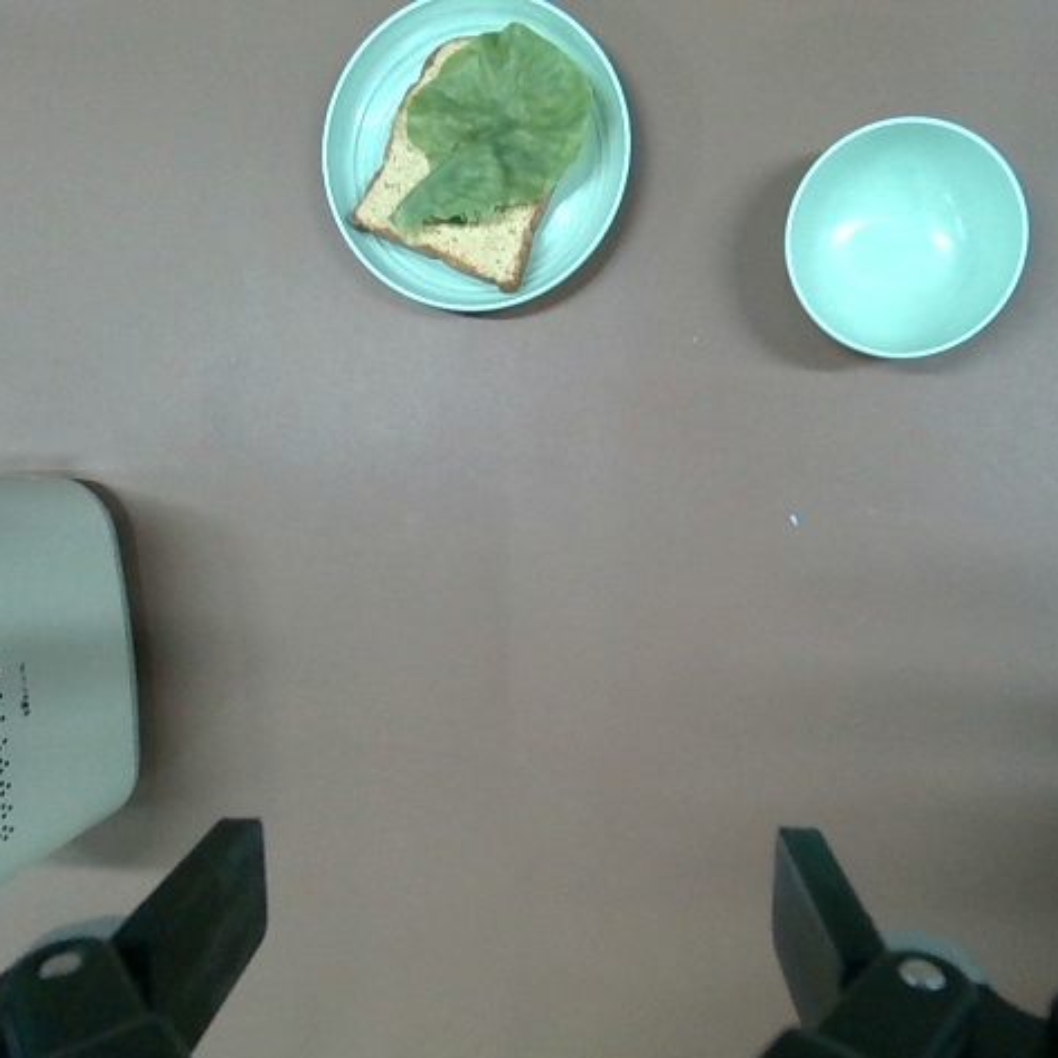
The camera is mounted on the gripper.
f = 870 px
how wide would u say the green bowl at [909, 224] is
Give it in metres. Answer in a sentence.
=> The green bowl at [909, 224] has a width of 0.135m.
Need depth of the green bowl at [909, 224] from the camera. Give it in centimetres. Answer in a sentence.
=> The z-distance from the camera to the green bowl at [909, 224] is 52.9cm.
